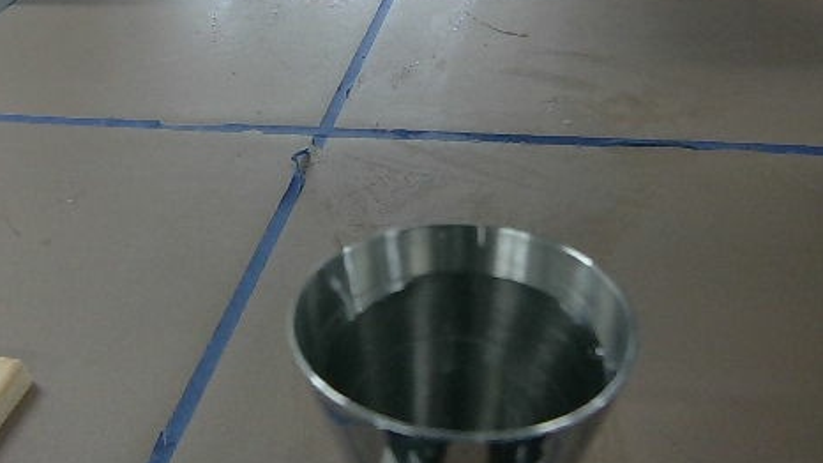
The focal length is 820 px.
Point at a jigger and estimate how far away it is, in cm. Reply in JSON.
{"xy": [467, 354], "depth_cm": 16.4}
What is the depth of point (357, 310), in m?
0.16
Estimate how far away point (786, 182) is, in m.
0.49
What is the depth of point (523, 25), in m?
0.70
